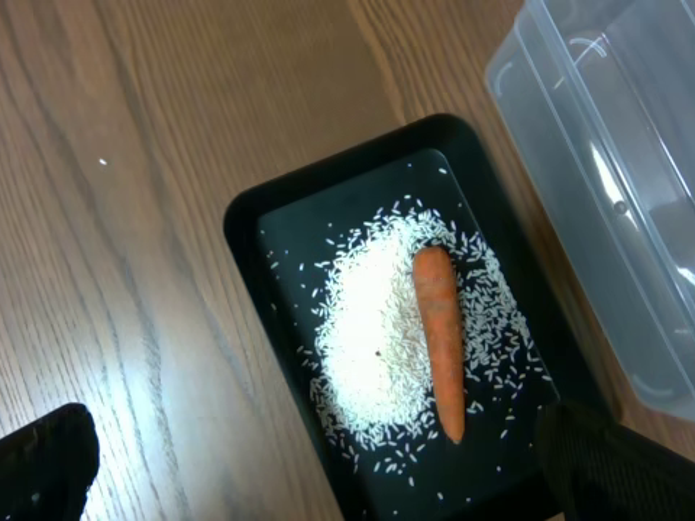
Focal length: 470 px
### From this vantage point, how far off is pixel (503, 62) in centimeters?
Close to 34.7 centimeters.

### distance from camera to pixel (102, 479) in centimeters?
Roughly 31.3 centimeters.

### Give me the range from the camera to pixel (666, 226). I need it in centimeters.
Estimated at 38.5 centimeters.

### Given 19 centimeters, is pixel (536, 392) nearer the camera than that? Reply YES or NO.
NO.

